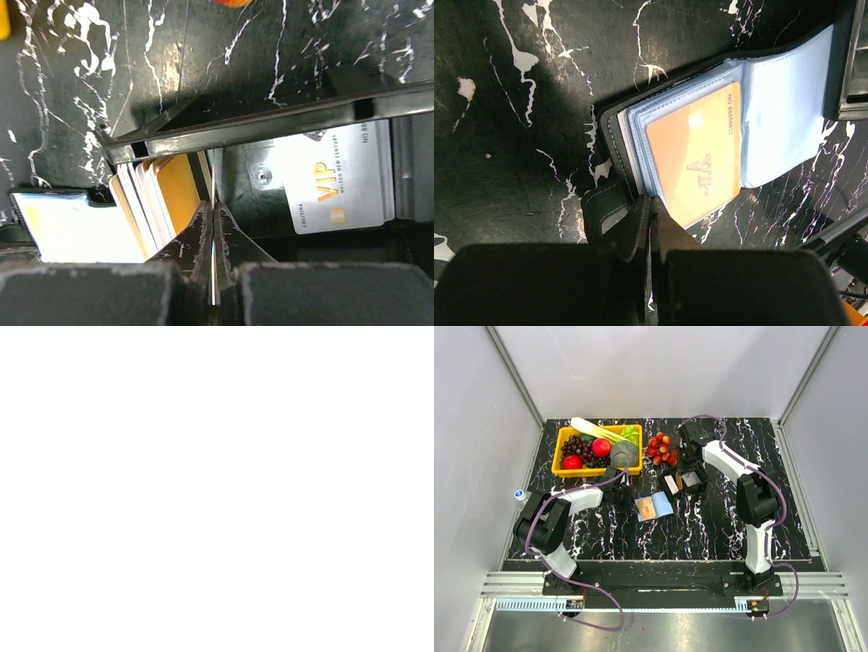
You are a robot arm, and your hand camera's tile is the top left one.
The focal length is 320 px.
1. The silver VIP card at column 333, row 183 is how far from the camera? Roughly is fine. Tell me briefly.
Approximately 195 mm.
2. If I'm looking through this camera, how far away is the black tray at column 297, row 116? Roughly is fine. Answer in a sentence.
It's about 117 mm away.
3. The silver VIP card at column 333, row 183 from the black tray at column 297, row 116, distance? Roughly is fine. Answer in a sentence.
That's roughly 94 mm.
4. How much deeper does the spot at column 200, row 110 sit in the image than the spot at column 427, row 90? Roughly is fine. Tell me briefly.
100 mm.
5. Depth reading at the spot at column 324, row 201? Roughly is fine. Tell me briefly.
Approximately 202 mm.
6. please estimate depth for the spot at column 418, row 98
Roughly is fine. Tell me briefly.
106 mm from the camera.
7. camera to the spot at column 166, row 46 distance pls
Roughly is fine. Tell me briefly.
About 195 mm from the camera.
